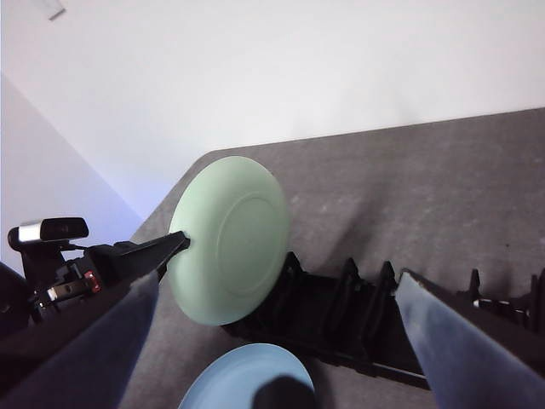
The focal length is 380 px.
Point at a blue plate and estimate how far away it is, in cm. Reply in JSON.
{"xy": [247, 378], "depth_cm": 51.8}
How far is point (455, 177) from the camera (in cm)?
61.5
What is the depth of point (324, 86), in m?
0.805
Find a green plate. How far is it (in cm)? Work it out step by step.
Pixel: (230, 238)
Opposite edges: (226, 324), (230, 156)
Span in the image = sqrt((230 - 226)^2 + (324 - 156)^2) = 168 px
True span ≈ 19.4 cm
Depth = focal length * true span / span in the image = 380 * 19.4 / 168 = 43.9 cm
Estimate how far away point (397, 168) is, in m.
0.697
